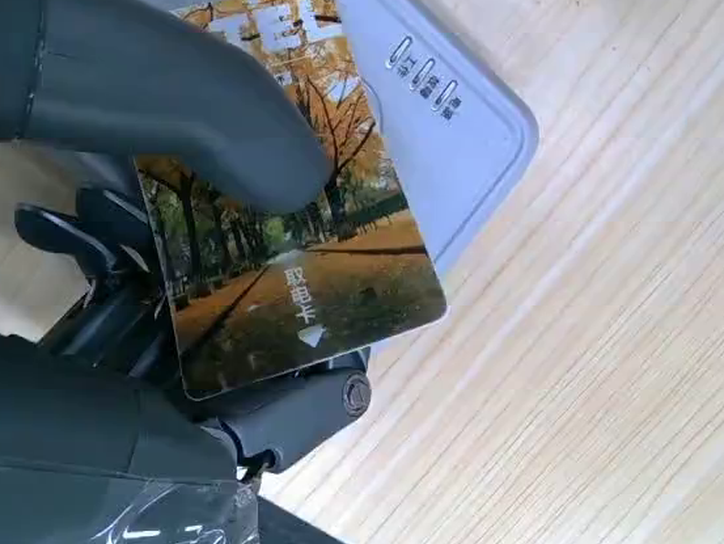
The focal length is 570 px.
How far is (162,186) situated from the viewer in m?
0.121

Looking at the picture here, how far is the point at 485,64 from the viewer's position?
16.2 cm

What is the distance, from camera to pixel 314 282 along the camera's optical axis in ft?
0.402

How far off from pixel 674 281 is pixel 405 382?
10.3 cm

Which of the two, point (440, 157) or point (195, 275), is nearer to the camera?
point (195, 275)

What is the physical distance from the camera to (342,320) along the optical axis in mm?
122

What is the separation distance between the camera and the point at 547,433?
214mm

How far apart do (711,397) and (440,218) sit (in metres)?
0.144

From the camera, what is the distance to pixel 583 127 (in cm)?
17.9

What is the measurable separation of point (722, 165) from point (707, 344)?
0.221 ft

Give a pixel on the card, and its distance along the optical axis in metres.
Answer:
(304,230), 0.124 metres

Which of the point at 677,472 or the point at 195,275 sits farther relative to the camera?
the point at 677,472

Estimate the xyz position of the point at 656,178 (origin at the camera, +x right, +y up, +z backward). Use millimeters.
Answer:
(96, 31, -192)

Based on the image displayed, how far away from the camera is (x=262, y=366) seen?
4.60 inches

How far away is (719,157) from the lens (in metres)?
0.196

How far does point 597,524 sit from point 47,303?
222 millimetres

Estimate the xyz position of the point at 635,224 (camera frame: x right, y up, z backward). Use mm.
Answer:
(91, 16, -196)
